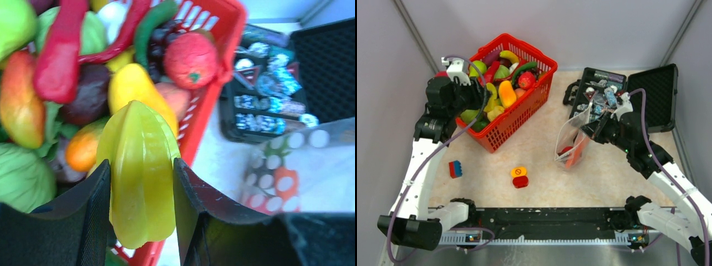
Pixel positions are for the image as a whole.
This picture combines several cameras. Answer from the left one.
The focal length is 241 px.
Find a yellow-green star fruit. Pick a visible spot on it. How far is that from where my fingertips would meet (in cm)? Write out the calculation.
Where the fingertips would meet: at (144, 164), depth ≈ 14.9 cm
Yellow-green star fruit: at (140, 144), depth ≈ 13.9 cm
Ahead = object depth − fingertip depth = 13.9 − 14.9 = -1.0 cm
Right of the fingertips ≈ -0.2 cm
Down from the fingertips ≈ -1.3 cm
Total distance = √(ahead² + right² + down²) = √((-1.0)² + (-0.2)² + (-1.3)²) = 1.7 cm
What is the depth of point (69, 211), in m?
0.071
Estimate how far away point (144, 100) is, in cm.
25.7
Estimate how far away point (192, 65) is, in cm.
27.2
